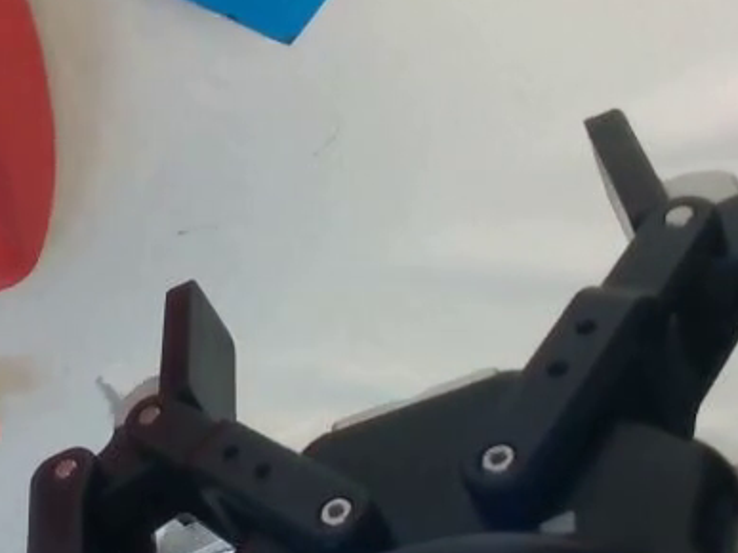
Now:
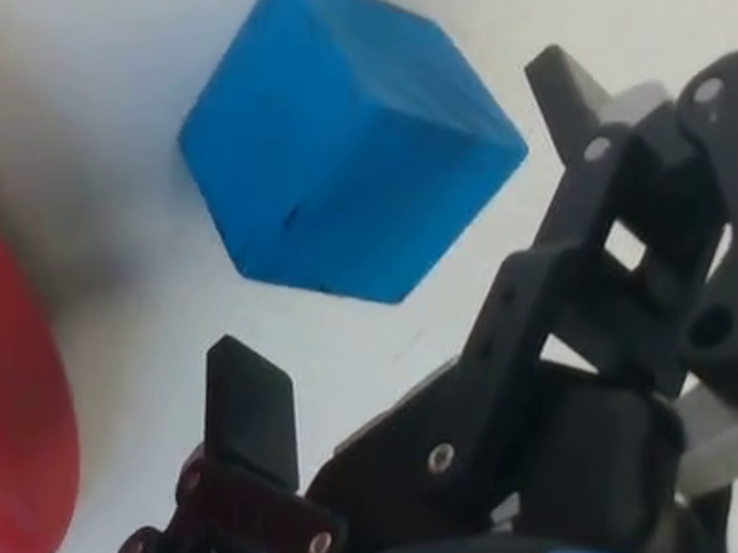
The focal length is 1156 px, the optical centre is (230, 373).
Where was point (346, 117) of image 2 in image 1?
out of view
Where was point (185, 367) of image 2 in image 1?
[146, 126]
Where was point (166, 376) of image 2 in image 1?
[131, 133]
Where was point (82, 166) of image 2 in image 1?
out of view
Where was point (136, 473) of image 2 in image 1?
[103, 225]
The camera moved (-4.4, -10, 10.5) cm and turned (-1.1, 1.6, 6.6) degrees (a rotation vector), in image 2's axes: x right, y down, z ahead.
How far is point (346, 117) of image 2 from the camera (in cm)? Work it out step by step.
Match in image 1: out of view, so can't triangulate
Depth ≈ 22.5 cm
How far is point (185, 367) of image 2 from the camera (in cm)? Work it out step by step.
Match in image 1: (146, 126)
Lens distortion: small
Corrected for the turn = (146, 126) rotated by (1.1, -1.6, -6.6) degrees = (84, 115)
Disparity in y = 115 - 367 = -252 px
Pixels from centre = 115 - 373 = -258 px
Depth = (focal length * move down - pixels from centre * move ahead) / disparity = (1156 * (-10) - (-258) * 10.5) / (-252) = (-11560 - (-2709)) / (-252) = -8851 / (-252) = 35.1 cm
